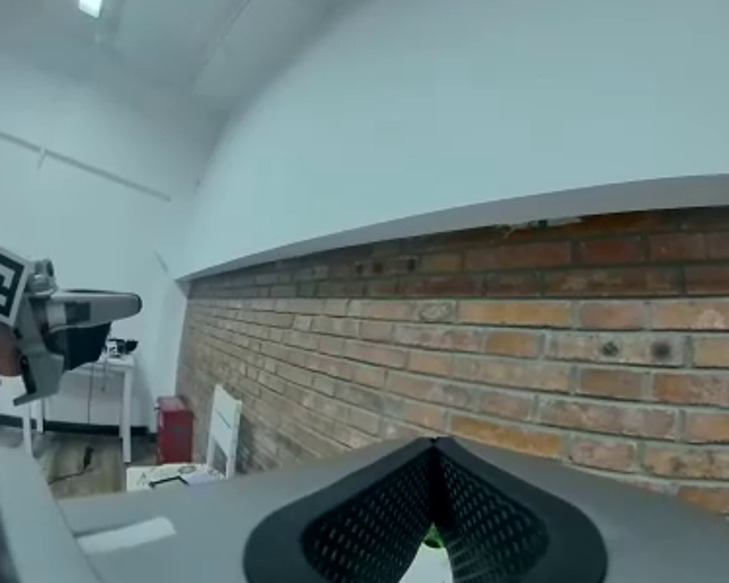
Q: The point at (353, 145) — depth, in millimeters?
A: 786 millimeters
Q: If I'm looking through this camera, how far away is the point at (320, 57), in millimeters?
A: 1264 millimeters
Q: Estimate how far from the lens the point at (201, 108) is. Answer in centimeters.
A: 255.9 centimeters
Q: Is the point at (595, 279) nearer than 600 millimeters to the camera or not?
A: yes
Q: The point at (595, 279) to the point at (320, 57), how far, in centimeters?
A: 156.4 centimeters
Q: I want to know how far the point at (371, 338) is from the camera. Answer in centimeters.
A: 77.0 centimeters
